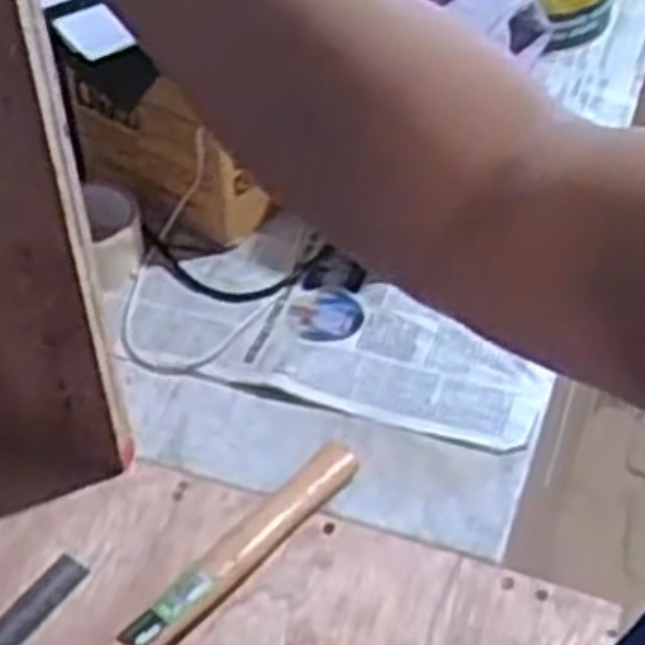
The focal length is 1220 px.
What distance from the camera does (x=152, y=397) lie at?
0.916m

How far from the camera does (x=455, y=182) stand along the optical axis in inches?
18.92

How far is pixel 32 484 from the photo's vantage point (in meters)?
0.897

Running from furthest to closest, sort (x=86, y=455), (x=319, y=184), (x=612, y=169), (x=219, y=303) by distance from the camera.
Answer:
1. (x=219, y=303)
2. (x=86, y=455)
3. (x=319, y=184)
4. (x=612, y=169)

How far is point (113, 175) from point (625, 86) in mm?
499

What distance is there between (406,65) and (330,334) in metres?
0.474

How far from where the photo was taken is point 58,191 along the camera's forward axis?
690 millimetres

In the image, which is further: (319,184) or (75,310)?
(75,310)

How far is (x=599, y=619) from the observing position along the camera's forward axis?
2.536 feet

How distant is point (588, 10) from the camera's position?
1.174 m

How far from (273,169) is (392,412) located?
43.5 centimetres

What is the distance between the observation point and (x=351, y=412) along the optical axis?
902mm

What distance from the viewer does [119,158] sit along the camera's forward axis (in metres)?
1.044

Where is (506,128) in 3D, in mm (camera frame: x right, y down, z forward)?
(71, -75, 473)

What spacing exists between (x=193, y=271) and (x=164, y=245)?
37 millimetres

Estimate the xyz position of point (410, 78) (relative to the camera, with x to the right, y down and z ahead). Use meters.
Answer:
(0.035, -0.096, 0.481)

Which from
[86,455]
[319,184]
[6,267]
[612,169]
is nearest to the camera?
[612,169]

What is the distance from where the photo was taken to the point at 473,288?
487 mm

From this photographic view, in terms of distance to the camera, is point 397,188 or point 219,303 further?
point 219,303

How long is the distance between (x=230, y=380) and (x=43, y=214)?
0.257 meters

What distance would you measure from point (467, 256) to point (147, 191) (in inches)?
24.49

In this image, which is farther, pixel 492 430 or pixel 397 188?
pixel 492 430

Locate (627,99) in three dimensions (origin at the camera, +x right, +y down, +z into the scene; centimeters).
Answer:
(29.1, -21.4, 117.7)
